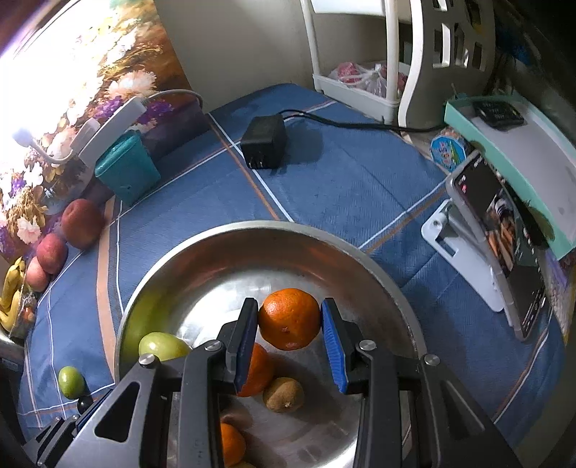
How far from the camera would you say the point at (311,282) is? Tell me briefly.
Estimated at 16.4cm.
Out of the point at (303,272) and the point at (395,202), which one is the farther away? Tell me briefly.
Looks like the point at (395,202).
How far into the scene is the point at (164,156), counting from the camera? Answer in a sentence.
It's about 30.8cm away.
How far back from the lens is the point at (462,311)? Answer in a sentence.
It's roughly 13.2cm from the lens.
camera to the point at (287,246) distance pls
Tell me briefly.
Maybe 16.2cm.
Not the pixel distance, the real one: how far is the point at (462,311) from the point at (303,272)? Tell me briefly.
14.0cm
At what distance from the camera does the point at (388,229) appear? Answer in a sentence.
I'd say 18.0cm.
